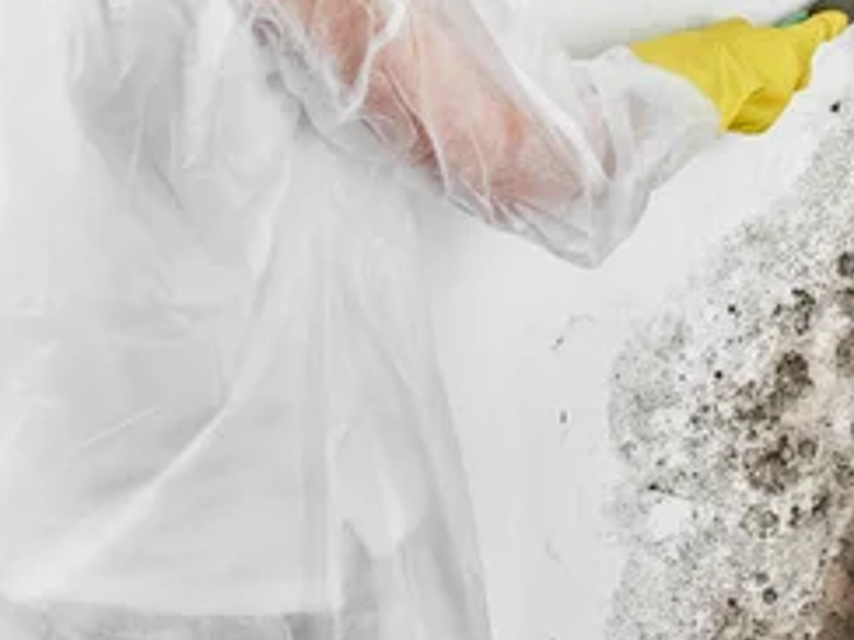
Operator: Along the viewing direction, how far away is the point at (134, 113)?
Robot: 5.1 ft
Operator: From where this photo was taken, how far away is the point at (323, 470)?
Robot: 5.4 ft
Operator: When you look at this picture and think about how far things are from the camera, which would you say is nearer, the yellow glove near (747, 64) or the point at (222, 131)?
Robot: The point at (222, 131)
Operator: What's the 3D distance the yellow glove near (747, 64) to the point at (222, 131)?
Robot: 1.4 ft
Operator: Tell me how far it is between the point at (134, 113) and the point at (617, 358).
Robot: 2.0 ft
